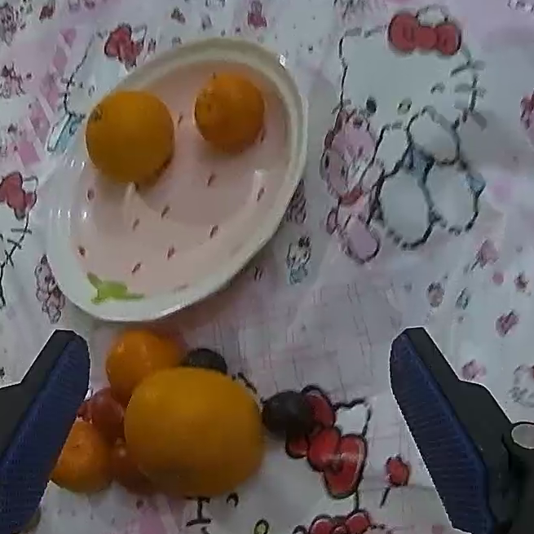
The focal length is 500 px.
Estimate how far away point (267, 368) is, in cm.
23.7
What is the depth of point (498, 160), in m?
0.215
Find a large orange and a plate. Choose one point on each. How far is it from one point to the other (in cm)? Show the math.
Large orange: at (193, 431), depth: about 19.8 cm
Plate: at (130, 254), depth: about 31.9 cm
Difference across the image: about 8.2 cm
Depth difference = 31.9 - 19.8 = 12.1 cm
Straight-line distance = sqrt(difference across the image^2 + depth difference^2) = sqrt(8.2^2 + 12.1^2) = 14.6 cm
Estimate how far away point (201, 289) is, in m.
0.253
